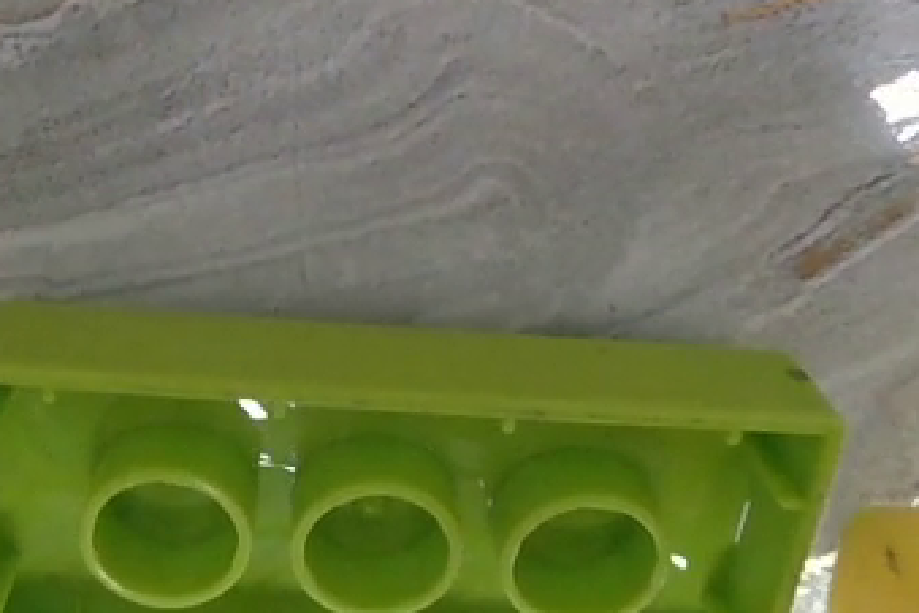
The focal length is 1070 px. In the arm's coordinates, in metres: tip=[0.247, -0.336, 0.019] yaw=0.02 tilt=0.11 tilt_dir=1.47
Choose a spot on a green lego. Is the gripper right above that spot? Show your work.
Green lego: pixel (218, 511)
Where the gripper would land: (345, 567)
Offset right in the picture ≈ -0.011 m
Offset up in the picture ≈ 0.009 m
Picture right, in the arm's axes = (cos(yaw), sin(yaw)) = (cos(0.02), sin(0.02)) = (1.000, 0.020)
Picture up, in the arm's axes = (-sin(yaw), cos(yaw)) = (-0.020, 1.000)
Move = offset right * picture right + offset up * picture up = -0.011 * (1.000, 0.020) + 0.009 * (-0.020, 1.000) = (-0.011, 0.009) m
New position = tip + move = (0.247, -0.336) + (-0.011, 0.009) = (0.236, -0.327) m
Distance to move = sqrt((-0.011)^2 + 0.009^2) = 0.014 m
Lined up (within 0.02 m)? 0.014 < 0.02, so yes
